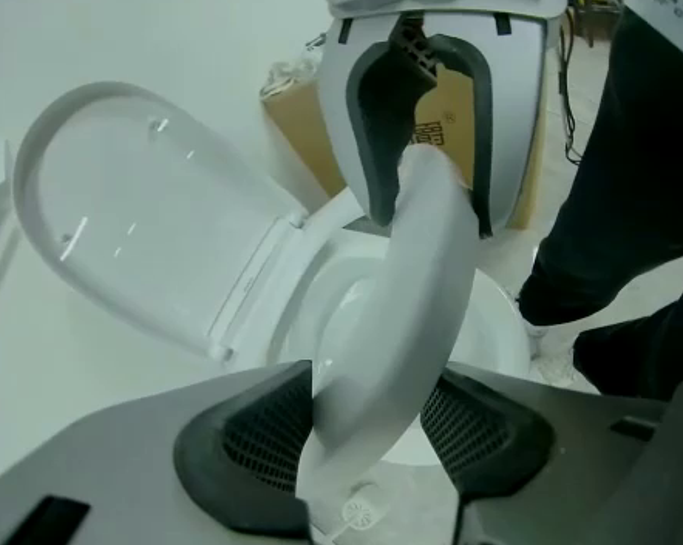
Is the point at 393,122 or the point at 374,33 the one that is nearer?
the point at 374,33

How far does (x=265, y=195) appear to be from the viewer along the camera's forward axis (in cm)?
49.1

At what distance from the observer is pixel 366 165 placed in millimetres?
118

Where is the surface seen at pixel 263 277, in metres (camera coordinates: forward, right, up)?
(0.508, -0.172, -0.012)

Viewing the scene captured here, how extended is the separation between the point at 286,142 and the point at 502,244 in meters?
0.906

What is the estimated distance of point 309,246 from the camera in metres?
0.505

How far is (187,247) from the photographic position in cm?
41.6

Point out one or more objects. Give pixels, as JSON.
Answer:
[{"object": "lid", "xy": [130, 218]}]

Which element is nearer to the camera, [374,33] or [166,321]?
[374,33]

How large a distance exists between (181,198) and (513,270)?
96.6 centimetres

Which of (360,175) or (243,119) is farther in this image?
(243,119)

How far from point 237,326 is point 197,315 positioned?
8.5cm

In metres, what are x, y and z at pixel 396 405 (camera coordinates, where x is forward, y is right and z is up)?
(0.075, 0.018, -0.046)

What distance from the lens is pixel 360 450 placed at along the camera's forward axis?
7.7cm

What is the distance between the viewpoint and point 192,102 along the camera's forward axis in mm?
511

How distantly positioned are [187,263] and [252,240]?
0.473 ft

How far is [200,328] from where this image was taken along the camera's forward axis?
451 mm

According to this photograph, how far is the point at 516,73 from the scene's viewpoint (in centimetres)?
5.1
